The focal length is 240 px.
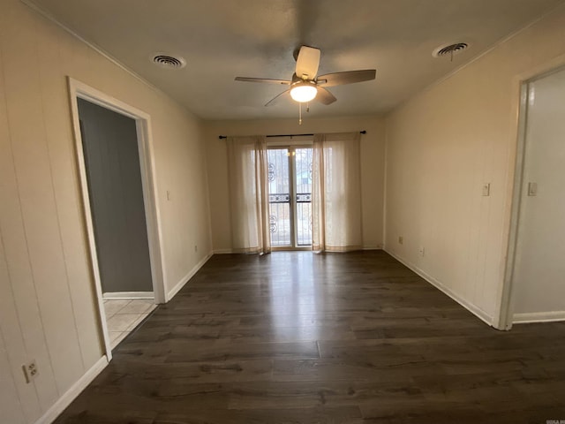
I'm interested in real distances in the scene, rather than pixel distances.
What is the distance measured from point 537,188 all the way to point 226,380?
2844 millimetres

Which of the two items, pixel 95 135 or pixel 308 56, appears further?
pixel 95 135

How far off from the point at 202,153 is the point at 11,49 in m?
2.87

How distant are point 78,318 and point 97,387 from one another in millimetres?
488

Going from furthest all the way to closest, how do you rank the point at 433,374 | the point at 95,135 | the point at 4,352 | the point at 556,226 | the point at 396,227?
the point at 396,227, the point at 95,135, the point at 556,226, the point at 433,374, the point at 4,352

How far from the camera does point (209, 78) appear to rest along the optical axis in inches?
95.4

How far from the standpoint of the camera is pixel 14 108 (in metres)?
1.25

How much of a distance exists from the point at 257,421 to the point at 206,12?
2.48m

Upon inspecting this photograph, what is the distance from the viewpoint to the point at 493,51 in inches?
77.7

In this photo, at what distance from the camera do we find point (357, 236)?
434 centimetres

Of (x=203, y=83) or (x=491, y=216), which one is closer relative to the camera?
(x=491, y=216)

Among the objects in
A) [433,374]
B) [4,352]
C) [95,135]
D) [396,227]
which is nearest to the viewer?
[4,352]

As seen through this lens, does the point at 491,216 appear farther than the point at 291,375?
Yes

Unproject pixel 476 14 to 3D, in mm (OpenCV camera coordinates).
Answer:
(1279, -1302, 1552)

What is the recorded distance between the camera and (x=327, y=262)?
3.81 m

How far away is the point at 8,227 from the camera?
1209 millimetres

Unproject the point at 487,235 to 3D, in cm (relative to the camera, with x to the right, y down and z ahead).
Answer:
(185, 21, 212)

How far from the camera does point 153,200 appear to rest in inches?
101

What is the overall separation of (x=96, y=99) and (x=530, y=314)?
4.12 metres

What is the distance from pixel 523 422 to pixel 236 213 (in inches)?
155

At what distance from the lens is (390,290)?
2.84 meters

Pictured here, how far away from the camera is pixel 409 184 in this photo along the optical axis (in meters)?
3.45

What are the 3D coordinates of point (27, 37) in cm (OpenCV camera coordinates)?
(-144, -99, 133)
